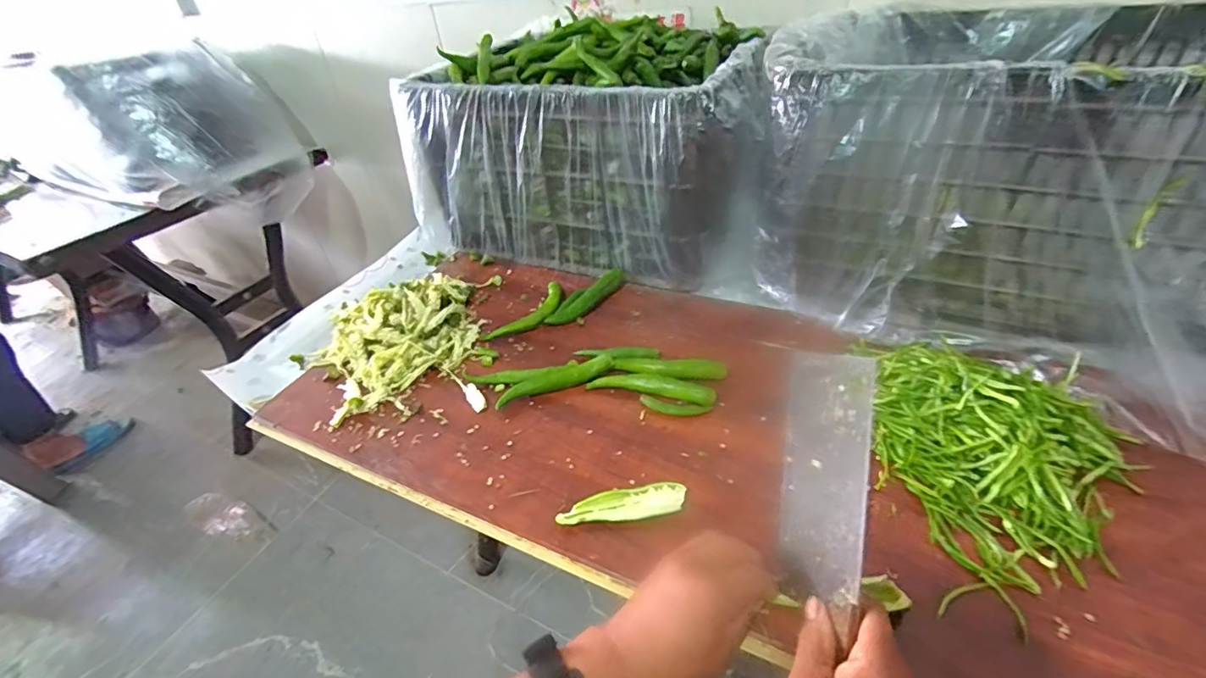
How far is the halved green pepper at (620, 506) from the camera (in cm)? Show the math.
Edge pixels: (555, 516), (685, 496)
Real size ≈ 11.7 cm
Size in pixels = √((685 − 555)² + (516 − 496)²) = 132 px
Focal length ≈ 510 px
Depth = focal length × real size ÷ size in pixels = 510 × 11.7 ÷ 132 = 45.2 cm
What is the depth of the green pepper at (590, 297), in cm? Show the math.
Edge pixels: (548, 325), (622, 271)
Real size ≈ 12.3 cm
Size in pixels = √((622 − 548)² + (325 − 271)²) = 92 px
Depth = focal length × real size ÷ size in pixels = 510 × 12.3 ÷ 92 = 68.2 cm
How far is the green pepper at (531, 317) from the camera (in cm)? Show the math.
Edge pixels: (486, 340), (557, 282)
Real size ≈ 12.2 cm
Size in pixels = √((557 − 486)² + (340 − 282)²) = 92 px
Depth = focal length × real size ÷ size in pixels = 510 × 12.2 ÷ 92 = 67.6 cm
